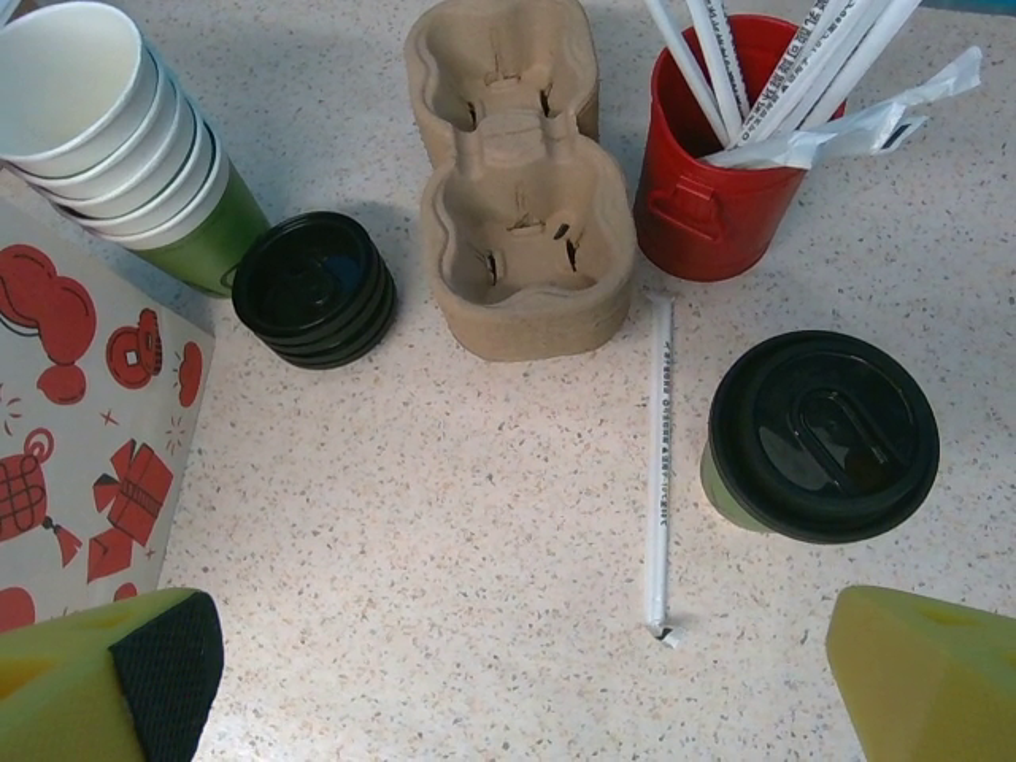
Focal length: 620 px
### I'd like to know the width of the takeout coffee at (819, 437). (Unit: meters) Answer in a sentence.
In reality, the takeout coffee at (819, 437) is 0.088 m wide.

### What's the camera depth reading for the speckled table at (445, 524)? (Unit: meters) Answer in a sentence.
In this image, the depth of the speckled table at (445, 524) is roughly 0.367 m.

